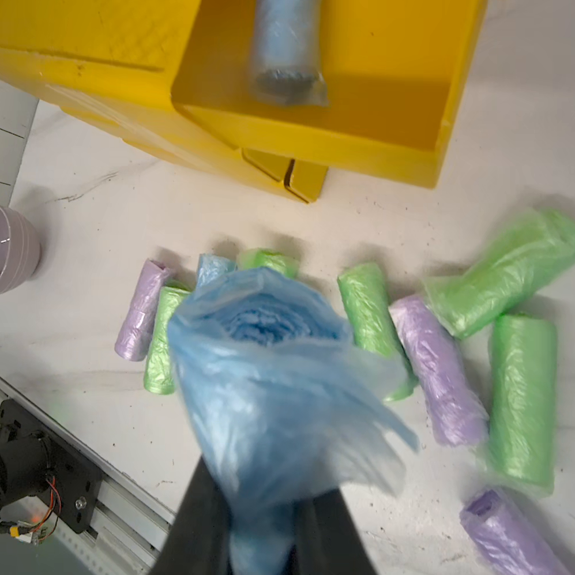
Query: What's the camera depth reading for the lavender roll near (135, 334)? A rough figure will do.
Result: 17 inches
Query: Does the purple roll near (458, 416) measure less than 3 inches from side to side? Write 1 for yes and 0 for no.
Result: 1
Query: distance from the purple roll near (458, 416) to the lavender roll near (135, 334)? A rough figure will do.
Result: 12 inches
